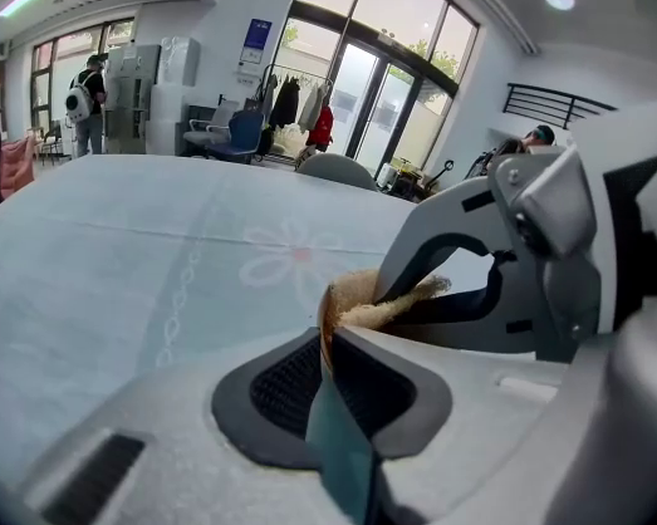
The distance from the camera to point (390, 97) is 2.7 m.
Along the camera's viewing axis, point (353, 82) is 2.4 m out.
Comparing point (366, 254) and point (263, 131), the more distant object is point (263, 131).
Between point (403, 298) and point (271, 86), the nearer to the camera turns out to be point (403, 298).
Seen from the camera, point (325, 72) lies at a depth of 2.2 m.
